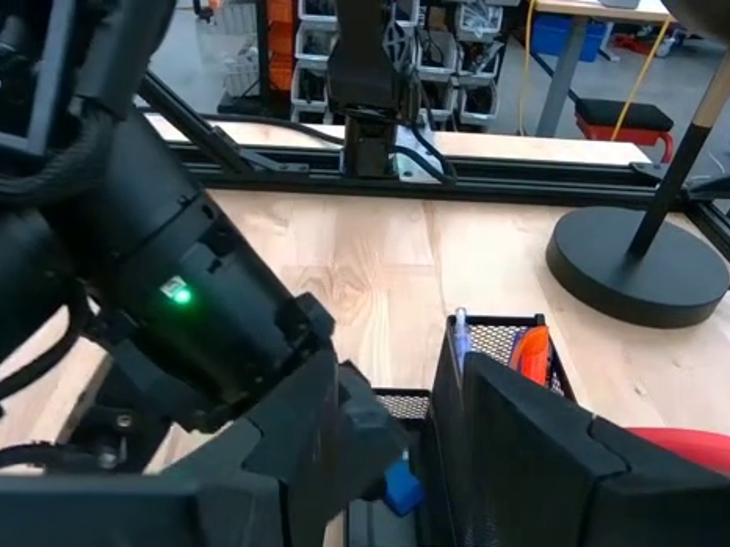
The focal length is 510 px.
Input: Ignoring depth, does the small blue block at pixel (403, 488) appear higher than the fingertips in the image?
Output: No.
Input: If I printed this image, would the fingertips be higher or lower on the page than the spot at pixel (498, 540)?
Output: In the image, the fingertips appear higher than the spot at pixel (498, 540).
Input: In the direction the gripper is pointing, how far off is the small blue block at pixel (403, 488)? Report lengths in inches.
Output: It's 5.4 in.
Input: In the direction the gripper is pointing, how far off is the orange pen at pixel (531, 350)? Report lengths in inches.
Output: It's 4.7 in.
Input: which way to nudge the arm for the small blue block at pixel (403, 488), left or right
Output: For the small blue block at pixel (403, 488), it's right.
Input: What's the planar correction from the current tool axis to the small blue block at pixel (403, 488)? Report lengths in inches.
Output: The sideways and vertical offset from the gripper's axis to the small blue block at pixel (403, 488) is 0.8 in to the right and 6.2 in down.
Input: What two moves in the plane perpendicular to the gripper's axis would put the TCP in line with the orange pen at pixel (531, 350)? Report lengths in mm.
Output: The sideways and vertical offset from the gripper's axis to the orange pen at pixel (531, 350) is 77 mm to the right and 59 mm down.
